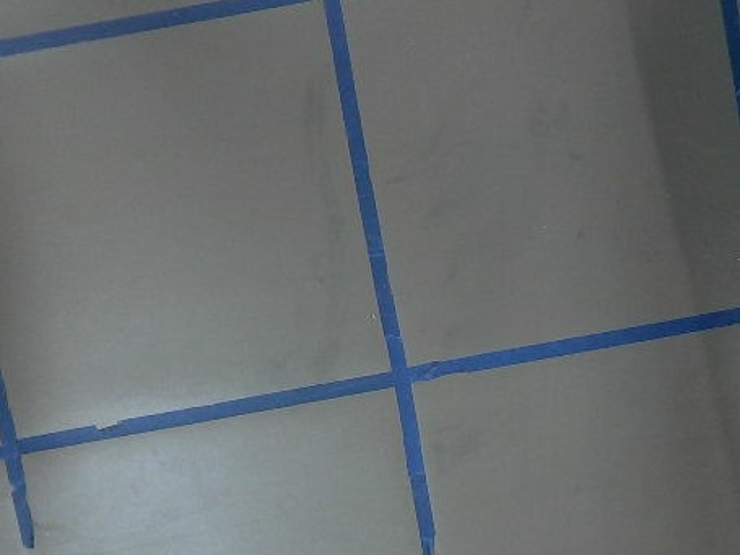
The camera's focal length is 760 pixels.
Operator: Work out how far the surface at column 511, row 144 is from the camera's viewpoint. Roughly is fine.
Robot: 0.46 meters.
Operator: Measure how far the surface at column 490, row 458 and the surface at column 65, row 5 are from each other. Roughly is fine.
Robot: 0.38 meters.
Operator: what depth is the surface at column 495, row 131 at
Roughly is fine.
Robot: 0.46 meters.
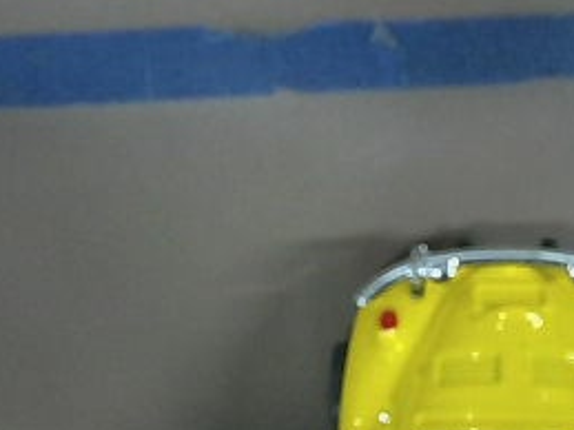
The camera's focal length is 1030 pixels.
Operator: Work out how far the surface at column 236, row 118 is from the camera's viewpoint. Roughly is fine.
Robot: 0.16 meters.
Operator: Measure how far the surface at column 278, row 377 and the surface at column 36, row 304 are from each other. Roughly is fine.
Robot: 0.04 meters.
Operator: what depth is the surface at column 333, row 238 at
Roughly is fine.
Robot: 0.16 meters.
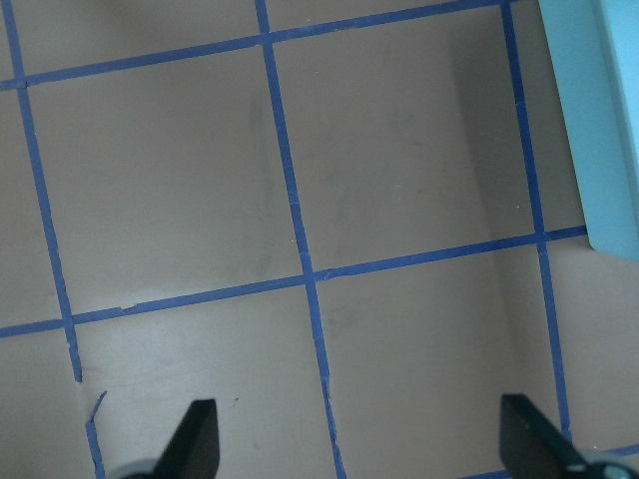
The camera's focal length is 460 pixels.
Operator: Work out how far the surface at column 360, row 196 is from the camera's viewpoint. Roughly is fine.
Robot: 0.47 meters.
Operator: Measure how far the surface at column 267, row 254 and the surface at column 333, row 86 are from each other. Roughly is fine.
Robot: 0.18 meters.
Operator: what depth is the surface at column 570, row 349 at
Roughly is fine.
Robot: 0.48 meters.
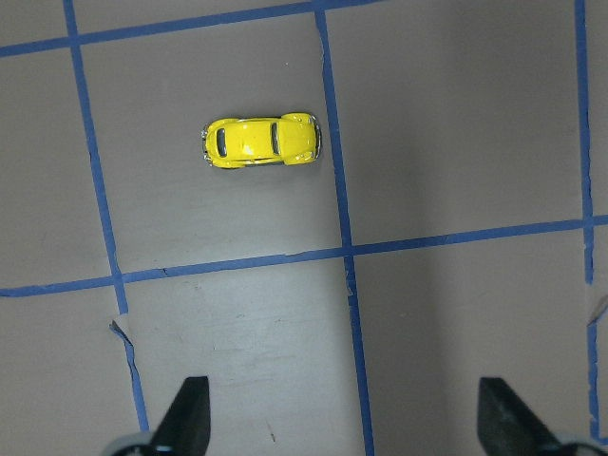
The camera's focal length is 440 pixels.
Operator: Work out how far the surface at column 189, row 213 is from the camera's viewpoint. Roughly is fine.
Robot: 0.45 meters.
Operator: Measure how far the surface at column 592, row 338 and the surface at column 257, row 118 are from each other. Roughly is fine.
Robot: 0.41 meters.
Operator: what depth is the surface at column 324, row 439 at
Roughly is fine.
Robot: 0.48 meters.
